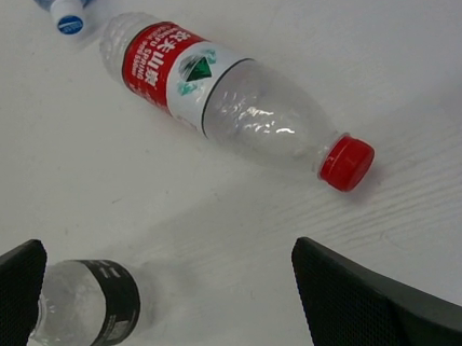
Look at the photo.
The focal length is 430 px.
camera range to the red label: 30.9 cm
TCP to the bottle @ (218, 91) along tool axis: 14.6 cm
the bottle @ (218, 91) horizontal offset from tool tip: 3.1 cm to the right
sideways move to the red label: 1.3 cm to the left
